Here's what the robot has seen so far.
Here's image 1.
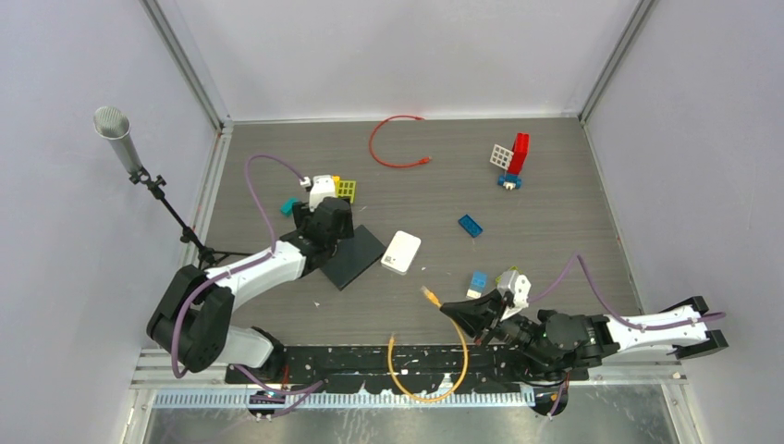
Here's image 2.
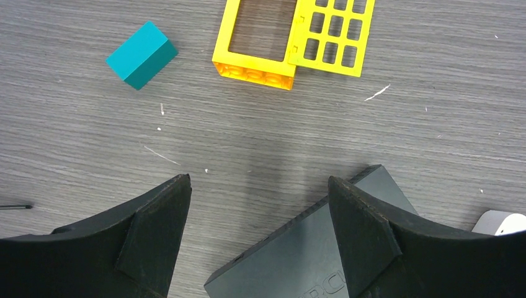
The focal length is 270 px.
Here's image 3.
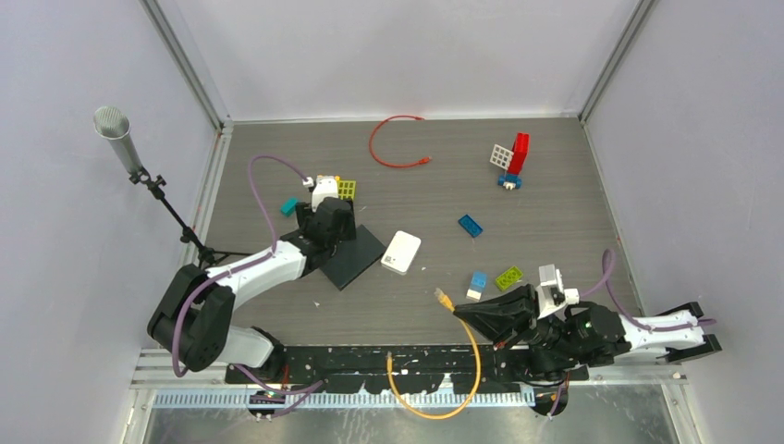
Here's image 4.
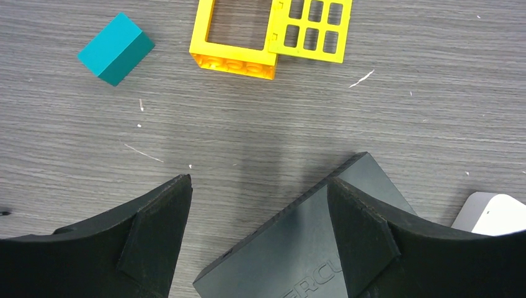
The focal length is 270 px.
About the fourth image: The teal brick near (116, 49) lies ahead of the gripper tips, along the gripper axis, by 10.8 cm.
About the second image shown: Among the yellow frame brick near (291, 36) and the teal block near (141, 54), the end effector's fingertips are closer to the yellow frame brick.
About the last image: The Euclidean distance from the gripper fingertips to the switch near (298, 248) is 7.0 cm.
